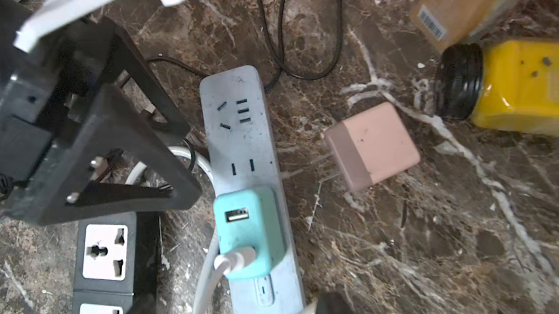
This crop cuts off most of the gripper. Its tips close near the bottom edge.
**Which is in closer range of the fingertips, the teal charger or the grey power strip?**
teal charger

